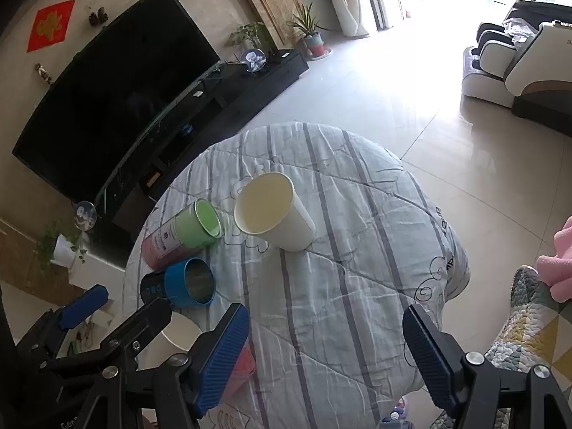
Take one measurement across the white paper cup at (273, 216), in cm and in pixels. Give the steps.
Actual span ≈ 6.6 cm
Opposite edges: (243, 232), (300, 202)
Span in the image = sqrt((300 - 243)^2 + (232 - 202)^2) = 64 px
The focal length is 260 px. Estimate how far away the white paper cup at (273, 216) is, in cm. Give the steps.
Depth = focal length * actual span / span in the image = 260 * 6.6 / 64 = 26.8 cm
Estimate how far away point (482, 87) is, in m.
1.09
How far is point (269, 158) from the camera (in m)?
0.41
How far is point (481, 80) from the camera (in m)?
1.05
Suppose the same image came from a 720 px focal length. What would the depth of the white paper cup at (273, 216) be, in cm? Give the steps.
Depth = focal length * actual span / span in the image = 720 * 6.6 / 64 = 74.2 cm
